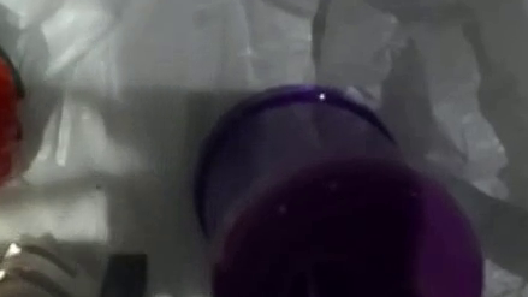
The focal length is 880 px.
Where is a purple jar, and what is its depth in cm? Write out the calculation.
Location: (348, 286)
Edges: (209, 266), (469, 220)
Apparent size = √((469 − 209)² + (266 − 220)²) = 264 px
Real size ≈ 4.2 cm
Distance from the camera = focal length × real size ÷ apparent size = 880 × 4.2 ÷ 264 = 14.0 cm
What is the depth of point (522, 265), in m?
0.20
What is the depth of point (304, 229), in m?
0.14
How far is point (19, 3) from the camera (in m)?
0.17
